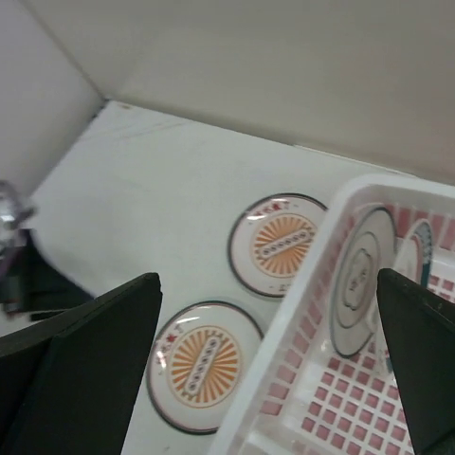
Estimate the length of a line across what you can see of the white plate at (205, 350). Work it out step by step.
Actual size: about 17.7 cm
Edge pixels: (168, 422), (227, 304)
Size in pixels = sqrt((227 - 168)^2 + (422 - 304)^2) = 132 px
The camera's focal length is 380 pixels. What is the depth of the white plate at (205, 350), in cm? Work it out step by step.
Depth = focal length * actual size / size in pixels = 380 * 17.7 / 132 = 51.0 cm
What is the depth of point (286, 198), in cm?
62.2
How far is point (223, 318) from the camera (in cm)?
56.0
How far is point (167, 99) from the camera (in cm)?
76.6
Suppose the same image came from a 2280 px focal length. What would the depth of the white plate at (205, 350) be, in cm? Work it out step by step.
Depth = focal length * actual size / size in pixels = 2280 * 17.7 / 132 = 305.7 cm
